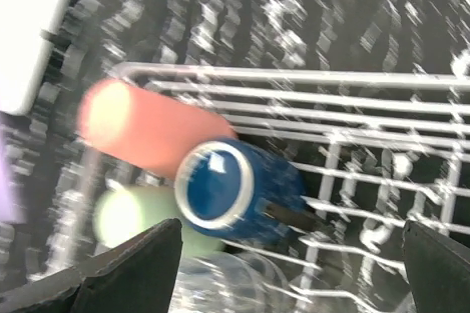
**Question:** Someone sharing the camera's viewpoint is told to glance toward the salmon-pink cup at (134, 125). With 12 o'clock straight ahead, should they glance nearer 9 o'clock or 3 o'clock?
**Answer:** 9 o'clock

**Question:** Does the salmon-pink cup fall inside the right half of the frame?
**Answer:** no

